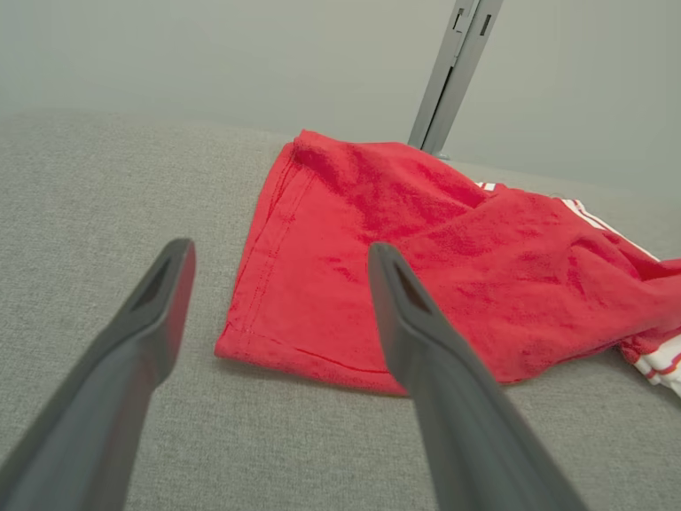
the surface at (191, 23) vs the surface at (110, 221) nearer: the surface at (110, 221)
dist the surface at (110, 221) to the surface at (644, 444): 368 millimeters
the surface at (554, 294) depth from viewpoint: 295 millimeters
